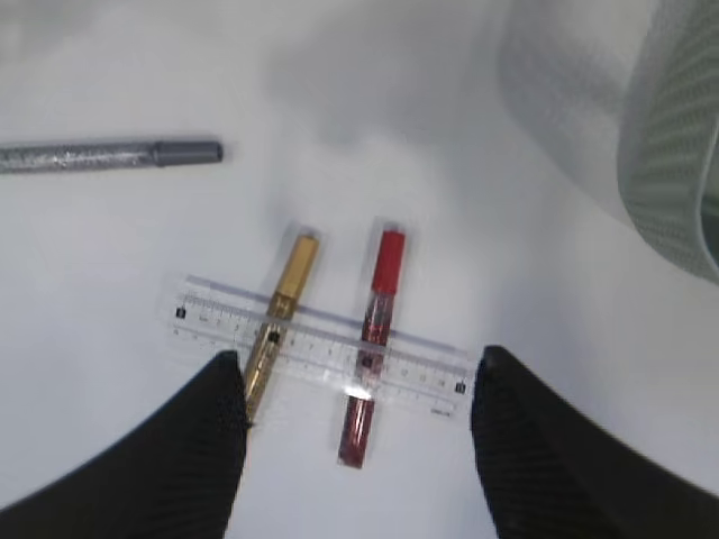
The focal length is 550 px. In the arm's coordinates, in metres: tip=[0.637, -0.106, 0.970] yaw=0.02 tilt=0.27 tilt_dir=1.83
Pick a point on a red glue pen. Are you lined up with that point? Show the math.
Red glue pen: at (387, 264)
Going straight down, the gripper lands at: (371, 242)
Offset right in the picture: about 0.009 m
Offset up in the picture: about -0.010 m
Picture right, in the arm's axes = (cos(yaw), sin(yaw)) = (cos(0.02), sin(0.02)) = (1.000, 0.020)
Picture up, in the arm's axes = (-sin(yaw), cos(yaw)) = (-0.020, 1.000)
Move = offset right * picture right + offset up * picture up = 0.009 * (1.000, 0.020) + (-0.010) * (-0.020, 1.000) = (0.009, -0.010) m
New position = tip + move = (0.637, -0.106) + (0.009, -0.010) = (0.646, -0.116) m
Distance to move = sqrt(0.009^2 + (-0.010)^2) = 0.013 m
Lined up (within 0.02 m)? 0.013 < 0.02, so yes
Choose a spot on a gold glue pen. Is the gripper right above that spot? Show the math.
Gold glue pen: at (278, 314)
Going straight down, the gripper lands at: (371, 242)
Offset right in the picture: about -0.049 m
Offset up in the picture: about -0.038 m
Picture right, in the arm's axes = (cos(yaw), sin(yaw)) = (cos(0.02), sin(0.02)) = (1.000, 0.020)
Picture up, in the arm's axes = (-sin(yaw), cos(yaw)) = (-0.020, 1.000)
Move = offset right * picture right + offset up * picture up = -0.049 * (1.000, 0.020) + (-0.038) * (-0.020, 1.000) = (-0.048, -0.039) m
New position = tip + move = (0.637, -0.106) + (-0.048, -0.039) = (0.589, -0.145) m
Distance to move = sqrt((-0.048)^2 + (-0.039)^2) = 0.062 m
Lined up (within 0.02 m)? 0.062 >= 0.02, so no
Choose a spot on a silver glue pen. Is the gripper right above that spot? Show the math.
Silver glue pen: at (107, 155)
Going straight down, the gripper lands at: (371, 242)
Offset right in the picture: about -0.138 m
Offset up in the picture: about 0.045 m
Picture right, in the arm's axes = (cos(yaw), sin(yaw)) = (cos(0.02), sin(0.02)) = (1.000, 0.020)
Picture up, in the arm's axes = (-sin(yaw), cos(yaw)) = (-0.020, 1.000)
Move = offset right * picture right + offset up * picture up = -0.138 * (1.000, 0.020) + 0.045 * (-0.020, 1.000) = (-0.139, 0.042) m
New position = tip + move = (0.637, -0.106) + (-0.139, 0.042) = (0.498, -0.064) m
Distance to move = sqrt((-0.139)^2 + 0.042^2) = 0.145 m
Lined up (within 0.02 m)? 0.145 >= 0.02, so no
